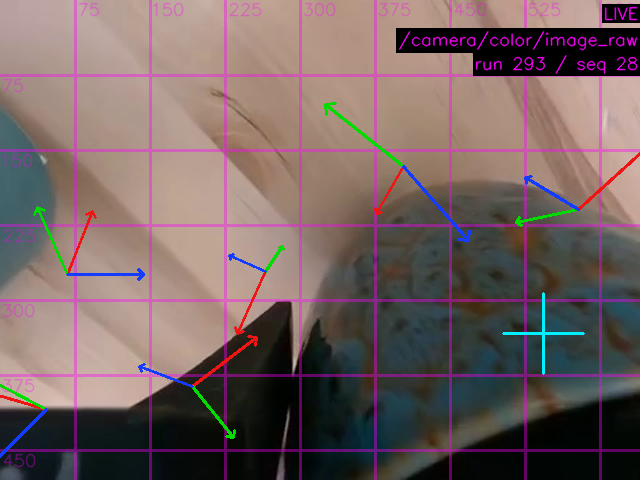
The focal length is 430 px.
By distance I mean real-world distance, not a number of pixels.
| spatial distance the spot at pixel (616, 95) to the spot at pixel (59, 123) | 18.2 cm |
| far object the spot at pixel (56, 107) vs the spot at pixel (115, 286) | The spot at pixel (115, 286) |
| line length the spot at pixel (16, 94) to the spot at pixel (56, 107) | 1.3 cm |
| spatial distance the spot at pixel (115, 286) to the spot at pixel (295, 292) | 7.0 cm |
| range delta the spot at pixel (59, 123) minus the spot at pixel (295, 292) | -3.0 cm |
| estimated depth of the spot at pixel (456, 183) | 15.1 cm |
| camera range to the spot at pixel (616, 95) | 14.1 cm |
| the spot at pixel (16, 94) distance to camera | 13.6 cm |
